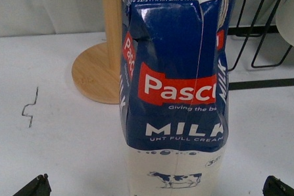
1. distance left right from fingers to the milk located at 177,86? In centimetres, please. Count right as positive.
+1.1
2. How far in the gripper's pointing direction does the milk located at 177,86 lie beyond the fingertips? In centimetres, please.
2.3
